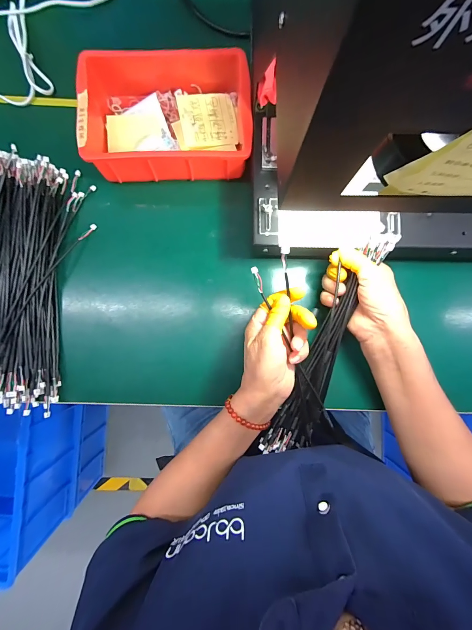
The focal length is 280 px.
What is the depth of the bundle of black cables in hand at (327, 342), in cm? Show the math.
Edge pixels: (396, 235), (283, 451)
Actual span ≈ 29.0 cm
Span in the image = sqrt((396 - 283)^2 + (451 - 235)^2) = 244 px
Depth = focal length * actual span / span in the image = 280 * 29.0 / 244 = 33.3 cm
